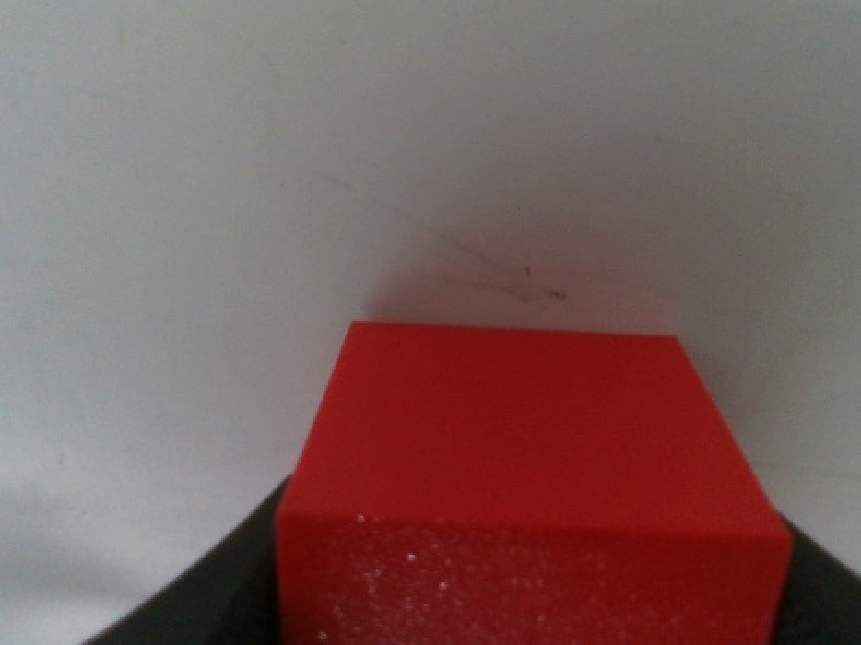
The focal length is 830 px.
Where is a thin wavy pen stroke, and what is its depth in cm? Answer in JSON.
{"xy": [506, 282], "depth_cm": 11.5}
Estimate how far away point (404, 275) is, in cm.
11.5
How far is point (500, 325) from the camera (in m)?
0.12
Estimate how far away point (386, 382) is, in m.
0.10
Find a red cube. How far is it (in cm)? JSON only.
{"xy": [530, 480], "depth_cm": 8.4}
